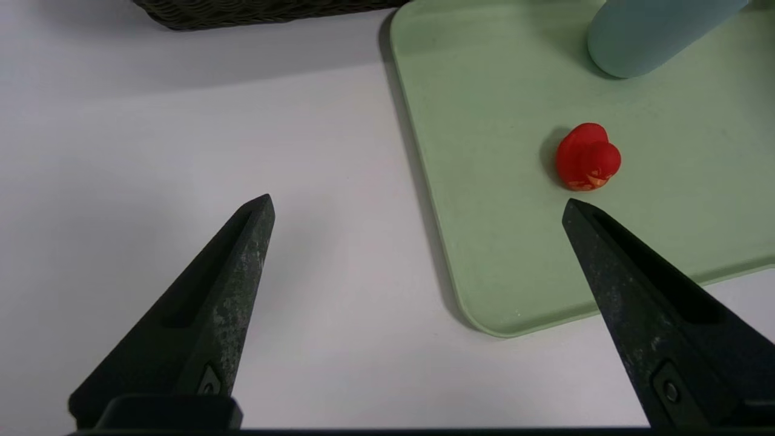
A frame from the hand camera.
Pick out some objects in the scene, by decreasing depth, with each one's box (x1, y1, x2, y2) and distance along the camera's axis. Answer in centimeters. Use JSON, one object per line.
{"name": "green tray", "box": [391, 0, 775, 337], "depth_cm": 31.5}
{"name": "red rubber duck", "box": [556, 123, 621, 191], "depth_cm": 27.3}

